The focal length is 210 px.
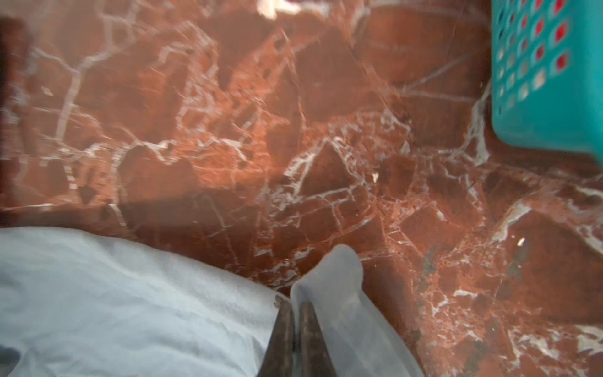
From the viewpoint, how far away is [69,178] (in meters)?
0.241

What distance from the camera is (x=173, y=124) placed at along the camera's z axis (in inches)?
8.19

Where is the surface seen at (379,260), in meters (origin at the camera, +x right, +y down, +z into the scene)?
(0.066, 0.051, 0.164)

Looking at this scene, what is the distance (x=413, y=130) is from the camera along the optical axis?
6.23 inches

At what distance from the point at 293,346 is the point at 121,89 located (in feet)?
0.914

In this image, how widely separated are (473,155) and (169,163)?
25.7 cm

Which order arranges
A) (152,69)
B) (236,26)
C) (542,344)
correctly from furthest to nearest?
1. (152,69)
2. (236,26)
3. (542,344)

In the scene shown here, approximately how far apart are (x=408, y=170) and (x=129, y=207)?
0.877 ft

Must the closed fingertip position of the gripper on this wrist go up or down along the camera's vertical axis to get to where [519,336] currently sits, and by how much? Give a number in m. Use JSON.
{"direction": "down", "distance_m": 0.042}

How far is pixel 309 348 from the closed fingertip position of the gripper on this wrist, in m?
0.029

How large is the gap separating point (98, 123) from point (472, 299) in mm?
377

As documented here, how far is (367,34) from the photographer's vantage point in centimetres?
16.5

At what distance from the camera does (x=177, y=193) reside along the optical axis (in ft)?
0.681

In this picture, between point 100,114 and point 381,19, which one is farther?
point 100,114

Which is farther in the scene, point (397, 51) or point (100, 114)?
point (100, 114)

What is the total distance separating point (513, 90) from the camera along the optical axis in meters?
0.113

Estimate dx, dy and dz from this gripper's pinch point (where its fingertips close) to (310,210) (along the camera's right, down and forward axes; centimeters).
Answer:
(1.4, -3.4, 8.3)

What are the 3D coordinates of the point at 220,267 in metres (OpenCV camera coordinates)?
(-0.068, 0.067, 0.196)

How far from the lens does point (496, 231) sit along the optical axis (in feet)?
0.481

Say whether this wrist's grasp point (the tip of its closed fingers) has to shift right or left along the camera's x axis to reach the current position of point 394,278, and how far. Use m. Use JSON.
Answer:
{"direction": "right", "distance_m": 0.078}

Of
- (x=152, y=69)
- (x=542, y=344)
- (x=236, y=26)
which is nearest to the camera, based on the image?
(x=542, y=344)

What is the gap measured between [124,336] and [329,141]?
0.270m

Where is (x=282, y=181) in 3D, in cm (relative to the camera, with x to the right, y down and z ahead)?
(-1.0, -0.7, 18.2)

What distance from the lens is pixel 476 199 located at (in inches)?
5.87

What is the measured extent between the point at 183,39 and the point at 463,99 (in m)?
0.246

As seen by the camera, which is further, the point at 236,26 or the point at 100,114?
the point at 100,114

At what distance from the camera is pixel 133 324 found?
0.695 feet
